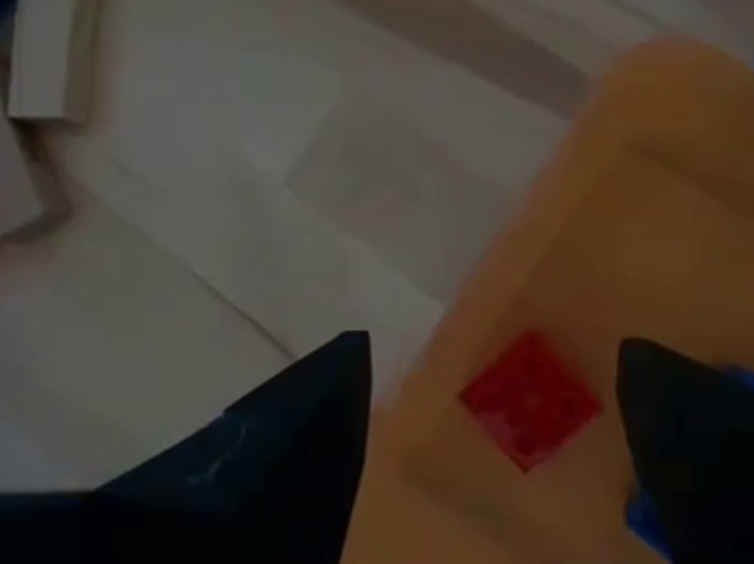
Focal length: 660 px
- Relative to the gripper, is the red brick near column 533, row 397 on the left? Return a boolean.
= false
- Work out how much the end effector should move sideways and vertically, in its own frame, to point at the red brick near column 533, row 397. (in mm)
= right by 18, then down by 60
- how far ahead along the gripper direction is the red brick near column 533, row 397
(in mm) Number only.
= 78
